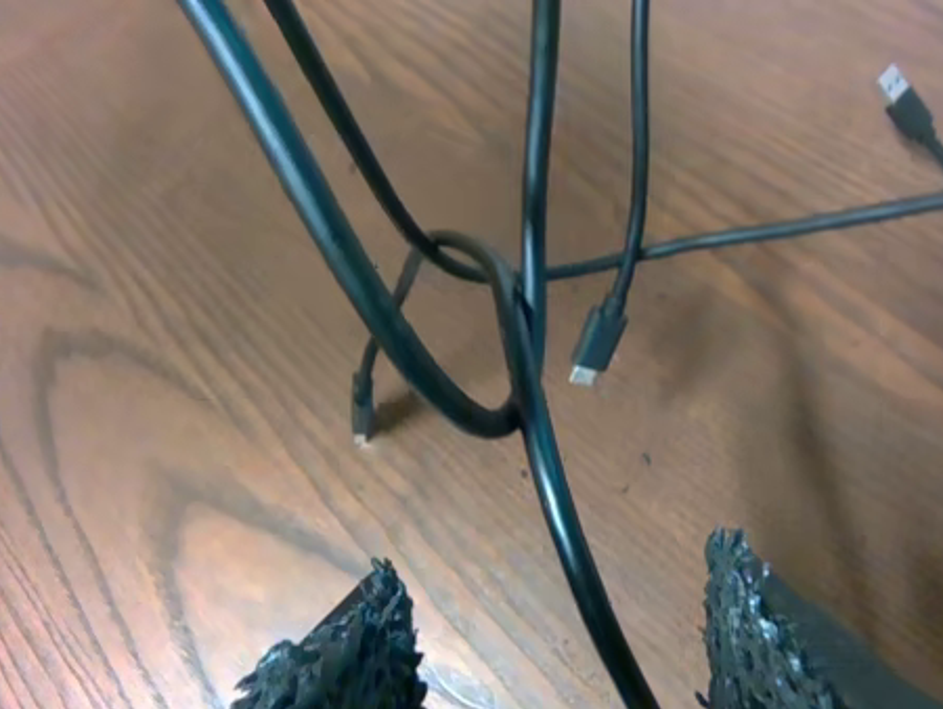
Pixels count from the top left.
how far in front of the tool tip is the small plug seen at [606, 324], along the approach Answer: 201 mm
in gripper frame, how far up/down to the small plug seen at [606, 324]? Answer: down: 29 mm
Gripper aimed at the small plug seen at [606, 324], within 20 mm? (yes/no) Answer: no
